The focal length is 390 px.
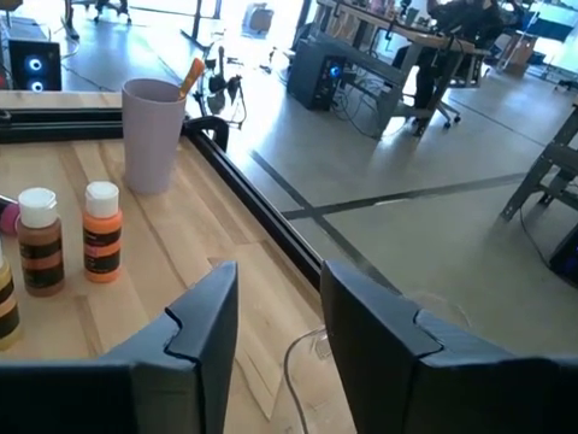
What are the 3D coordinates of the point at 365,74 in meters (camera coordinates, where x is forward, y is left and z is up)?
(3.614, -0.686, 1.296)

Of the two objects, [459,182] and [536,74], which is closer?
[459,182]

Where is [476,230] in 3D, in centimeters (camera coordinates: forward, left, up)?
(252.5, -114.6, -8.5)

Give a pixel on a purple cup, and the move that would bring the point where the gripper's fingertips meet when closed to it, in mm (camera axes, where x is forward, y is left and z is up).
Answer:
[151, 134], offset (340, 164, 115)

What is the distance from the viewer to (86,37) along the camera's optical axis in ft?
11.55

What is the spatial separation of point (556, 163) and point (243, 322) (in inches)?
104.46

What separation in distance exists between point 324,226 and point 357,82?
1.97 m

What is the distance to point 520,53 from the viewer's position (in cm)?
559.5

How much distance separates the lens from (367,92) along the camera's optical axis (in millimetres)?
3500

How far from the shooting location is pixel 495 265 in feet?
7.37

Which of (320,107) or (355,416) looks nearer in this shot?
(355,416)

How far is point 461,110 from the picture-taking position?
4660 millimetres

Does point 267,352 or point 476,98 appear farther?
point 476,98

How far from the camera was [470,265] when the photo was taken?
2182 mm

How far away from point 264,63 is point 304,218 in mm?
2788

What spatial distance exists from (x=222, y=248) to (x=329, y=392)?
0.20 meters

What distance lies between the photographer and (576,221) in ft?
9.86

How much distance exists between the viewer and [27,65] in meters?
1.80
